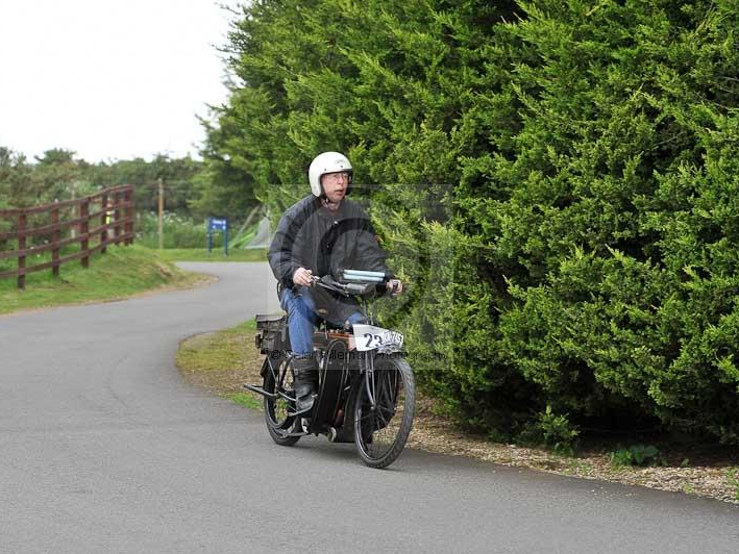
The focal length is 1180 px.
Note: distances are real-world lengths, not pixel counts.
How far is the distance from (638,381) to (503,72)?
2.62 m

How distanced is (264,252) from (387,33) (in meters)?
42.3

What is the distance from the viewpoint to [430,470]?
7960 millimetres

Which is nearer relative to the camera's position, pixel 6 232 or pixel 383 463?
pixel 383 463

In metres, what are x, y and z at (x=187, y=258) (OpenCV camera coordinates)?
(-7.83, -0.78, 50.51)

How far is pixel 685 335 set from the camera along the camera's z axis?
738 cm

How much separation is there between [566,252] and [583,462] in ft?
5.05

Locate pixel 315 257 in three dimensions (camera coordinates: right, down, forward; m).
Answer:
(-0.40, -0.14, 8.60)

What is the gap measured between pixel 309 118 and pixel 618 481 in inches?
222

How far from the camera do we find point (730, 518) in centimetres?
645

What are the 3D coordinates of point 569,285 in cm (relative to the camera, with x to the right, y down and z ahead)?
(135, 6, 794)

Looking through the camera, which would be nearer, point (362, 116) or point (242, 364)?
point (362, 116)

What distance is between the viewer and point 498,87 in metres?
9.15

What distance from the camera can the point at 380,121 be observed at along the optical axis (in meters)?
10.2

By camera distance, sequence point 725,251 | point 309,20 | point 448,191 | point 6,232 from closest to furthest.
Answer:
point 725,251 < point 448,191 < point 309,20 < point 6,232

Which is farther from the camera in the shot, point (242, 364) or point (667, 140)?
point (242, 364)

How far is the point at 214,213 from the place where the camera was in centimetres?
7743

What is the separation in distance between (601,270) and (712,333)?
3.12 ft

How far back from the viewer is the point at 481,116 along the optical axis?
349 inches

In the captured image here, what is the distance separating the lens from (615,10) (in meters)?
7.91

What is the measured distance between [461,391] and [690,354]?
93.1 inches

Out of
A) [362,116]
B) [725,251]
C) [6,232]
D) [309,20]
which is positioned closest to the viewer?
[725,251]

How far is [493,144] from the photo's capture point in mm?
8890
